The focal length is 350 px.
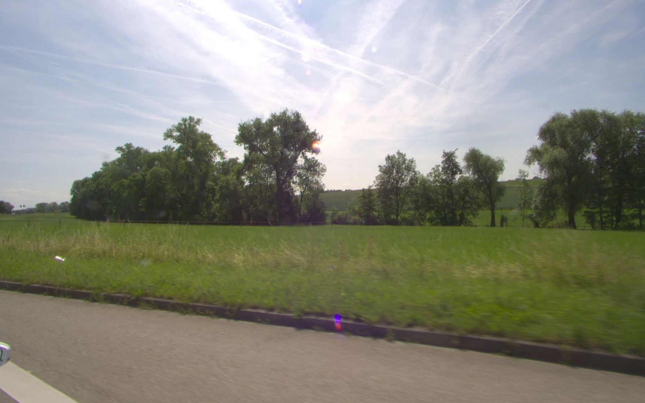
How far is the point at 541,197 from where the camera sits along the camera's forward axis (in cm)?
5891

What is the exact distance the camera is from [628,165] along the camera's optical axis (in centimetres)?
5441

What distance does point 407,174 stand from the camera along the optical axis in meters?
78.9

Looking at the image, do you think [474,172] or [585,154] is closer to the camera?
[585,154]

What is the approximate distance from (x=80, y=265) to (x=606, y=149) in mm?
70799

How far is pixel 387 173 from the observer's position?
78408mm

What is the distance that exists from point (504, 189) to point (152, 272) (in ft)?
216

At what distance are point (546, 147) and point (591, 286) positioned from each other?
65005 millimetres

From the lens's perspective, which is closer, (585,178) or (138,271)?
(138,271)

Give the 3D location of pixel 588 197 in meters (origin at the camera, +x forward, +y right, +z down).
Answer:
(55.79, 42.24, -0.64)

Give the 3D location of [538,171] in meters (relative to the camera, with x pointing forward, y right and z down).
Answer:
(62.20, 38.06, -5.00)

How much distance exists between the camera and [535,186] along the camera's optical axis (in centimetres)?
6076

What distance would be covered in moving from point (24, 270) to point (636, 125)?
72.3 m

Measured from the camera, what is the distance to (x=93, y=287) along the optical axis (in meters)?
6.34

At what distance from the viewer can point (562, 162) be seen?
56.0m

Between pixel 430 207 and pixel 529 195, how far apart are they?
17709 mm

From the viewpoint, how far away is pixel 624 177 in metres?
53.3

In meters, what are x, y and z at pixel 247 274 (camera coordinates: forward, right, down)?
(6.68, -1.43, 1.34)

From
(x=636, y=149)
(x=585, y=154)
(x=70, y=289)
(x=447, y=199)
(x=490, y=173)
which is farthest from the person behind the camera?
(x=447, y=199)

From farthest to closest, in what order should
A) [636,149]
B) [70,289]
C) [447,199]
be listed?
[447,199] > [636,149] > [70,289]

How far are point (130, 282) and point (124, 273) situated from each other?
724mm

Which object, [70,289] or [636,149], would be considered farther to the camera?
[636,149]

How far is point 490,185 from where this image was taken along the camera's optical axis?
2699 inches
